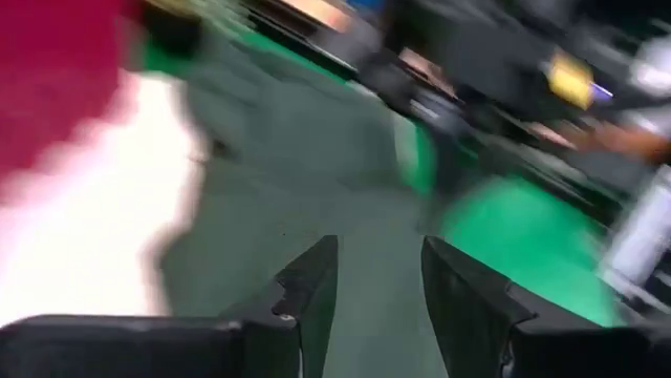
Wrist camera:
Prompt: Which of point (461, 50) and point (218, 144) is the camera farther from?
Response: Point (218, 144)

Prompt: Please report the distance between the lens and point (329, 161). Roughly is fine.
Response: 35 cm

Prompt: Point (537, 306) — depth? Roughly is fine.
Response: 6 cm

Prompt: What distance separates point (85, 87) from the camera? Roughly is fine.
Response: 24 cm

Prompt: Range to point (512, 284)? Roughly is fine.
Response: 7 cm

